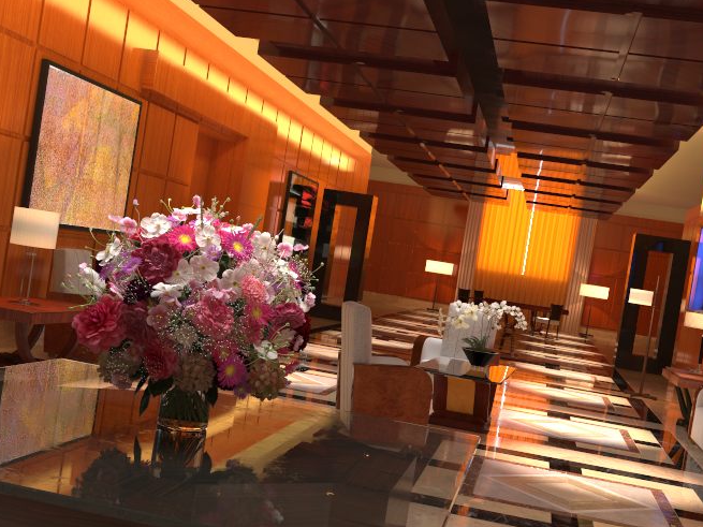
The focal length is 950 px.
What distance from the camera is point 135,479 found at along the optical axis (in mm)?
2066

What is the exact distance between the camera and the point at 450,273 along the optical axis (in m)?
28.6

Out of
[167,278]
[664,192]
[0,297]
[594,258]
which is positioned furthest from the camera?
[594,258]

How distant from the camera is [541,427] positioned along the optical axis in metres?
8.67

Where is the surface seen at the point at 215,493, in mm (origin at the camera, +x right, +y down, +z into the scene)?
(-294, 496, 2049)

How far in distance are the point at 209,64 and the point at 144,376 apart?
401 inches

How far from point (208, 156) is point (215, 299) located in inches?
453

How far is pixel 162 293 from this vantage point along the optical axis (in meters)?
2.42

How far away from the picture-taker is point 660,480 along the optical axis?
6.97 meters

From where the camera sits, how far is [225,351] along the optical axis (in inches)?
98.6

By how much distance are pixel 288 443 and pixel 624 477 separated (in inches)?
191

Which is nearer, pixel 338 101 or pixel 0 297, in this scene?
pixel 0 297

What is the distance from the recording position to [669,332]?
17.1 meters

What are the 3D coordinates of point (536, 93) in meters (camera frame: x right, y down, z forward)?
(1.95, -1.79, 10.05)

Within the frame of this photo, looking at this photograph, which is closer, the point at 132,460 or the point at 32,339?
the point at 132,460

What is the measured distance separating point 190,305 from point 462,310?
7.65 meters

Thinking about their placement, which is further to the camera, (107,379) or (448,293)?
(448,293)

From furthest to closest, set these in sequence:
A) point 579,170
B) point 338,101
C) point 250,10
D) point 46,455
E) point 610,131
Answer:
1. point 579,170
2. point 338,101
3. point 610,131
4. point 250,10
5. point 46,455

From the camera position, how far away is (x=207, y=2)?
837 centimetres

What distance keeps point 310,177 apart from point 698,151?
23.7ft

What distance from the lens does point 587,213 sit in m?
24.1

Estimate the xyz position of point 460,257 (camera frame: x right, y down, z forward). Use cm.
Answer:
(338, -20, 2930)

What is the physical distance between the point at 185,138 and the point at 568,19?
5.98 metres
